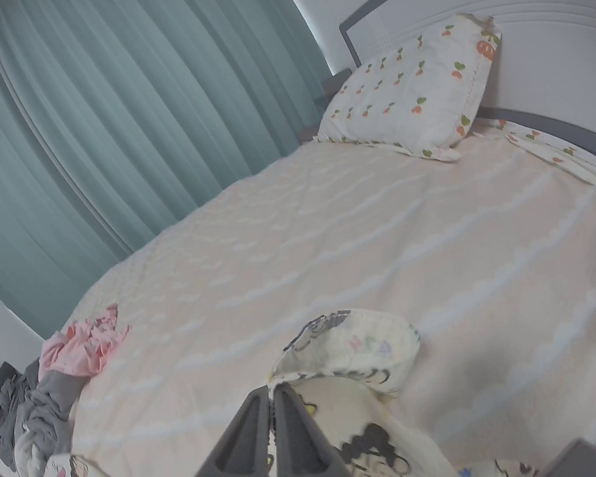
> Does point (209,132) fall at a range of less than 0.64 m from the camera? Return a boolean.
False
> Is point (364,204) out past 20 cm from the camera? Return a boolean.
True
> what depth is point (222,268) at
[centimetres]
39.1 cm.
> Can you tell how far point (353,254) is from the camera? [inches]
10.9 in.
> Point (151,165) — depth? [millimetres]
1109 mm.
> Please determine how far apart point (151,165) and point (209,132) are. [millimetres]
390 mm.
